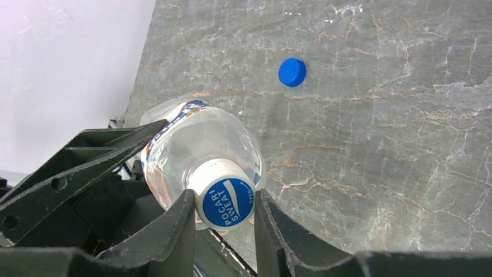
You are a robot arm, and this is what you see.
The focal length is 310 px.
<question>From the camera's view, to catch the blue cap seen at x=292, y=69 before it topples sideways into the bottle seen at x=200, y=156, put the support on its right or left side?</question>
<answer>left</answer>
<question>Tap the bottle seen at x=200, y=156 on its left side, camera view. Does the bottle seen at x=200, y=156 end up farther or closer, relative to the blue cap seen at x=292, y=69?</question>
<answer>closer</answer>
